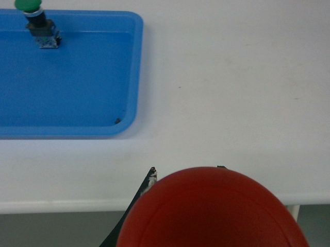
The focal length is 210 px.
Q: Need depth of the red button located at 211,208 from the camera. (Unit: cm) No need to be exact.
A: around 7 centimetres
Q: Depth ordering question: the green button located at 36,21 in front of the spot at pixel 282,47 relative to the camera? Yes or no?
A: yes
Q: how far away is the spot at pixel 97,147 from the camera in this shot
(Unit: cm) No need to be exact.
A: around 28 centimetres
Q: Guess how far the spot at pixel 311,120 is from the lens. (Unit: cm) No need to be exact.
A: around 31 centimetres
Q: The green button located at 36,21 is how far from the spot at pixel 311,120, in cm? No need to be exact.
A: around 45 centimetres
